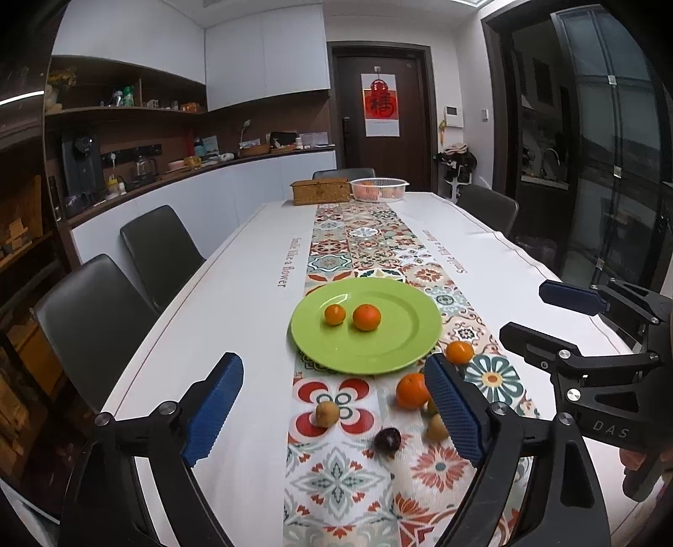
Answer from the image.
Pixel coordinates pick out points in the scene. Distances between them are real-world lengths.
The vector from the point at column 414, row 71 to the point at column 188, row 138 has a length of 222.2 centimeters.
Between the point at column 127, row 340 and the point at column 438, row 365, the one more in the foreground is the point at column 438, row 365.
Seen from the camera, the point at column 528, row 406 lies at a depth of 21.6 centimeters.
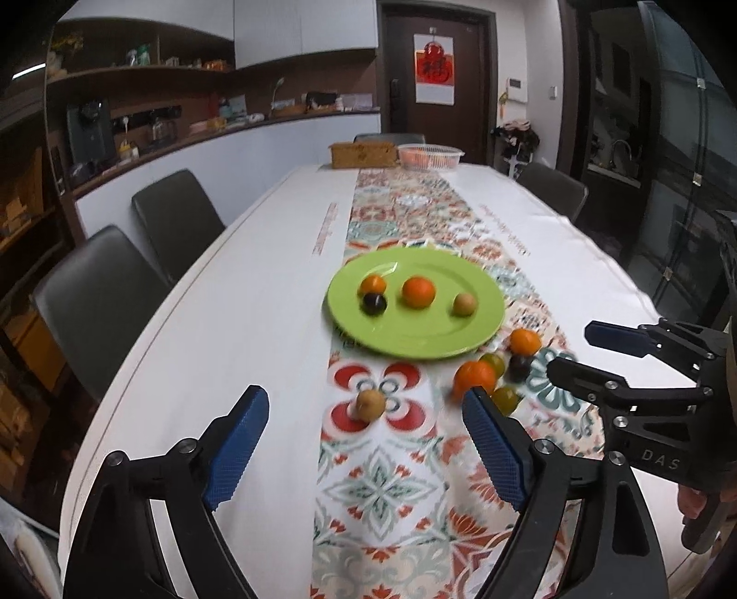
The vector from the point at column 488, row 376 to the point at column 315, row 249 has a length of 36.0 centimeters.
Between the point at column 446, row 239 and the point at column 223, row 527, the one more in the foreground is the point at column 223, row 527.
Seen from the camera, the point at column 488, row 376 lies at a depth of 22.3 centimeters.
